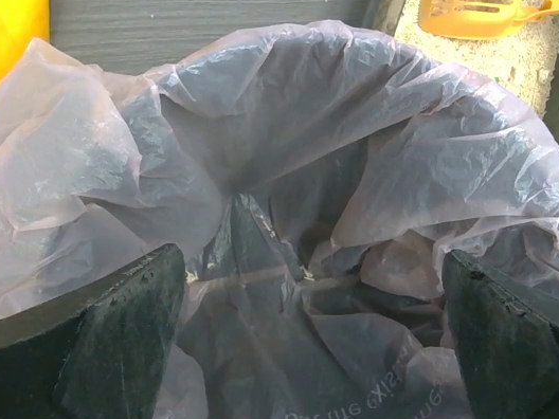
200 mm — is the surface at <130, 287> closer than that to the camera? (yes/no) Yes
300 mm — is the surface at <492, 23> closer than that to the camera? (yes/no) No
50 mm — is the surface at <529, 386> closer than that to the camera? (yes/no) No
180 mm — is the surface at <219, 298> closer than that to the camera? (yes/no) No
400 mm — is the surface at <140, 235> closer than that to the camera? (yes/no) Yes
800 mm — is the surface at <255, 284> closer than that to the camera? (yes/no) Yes
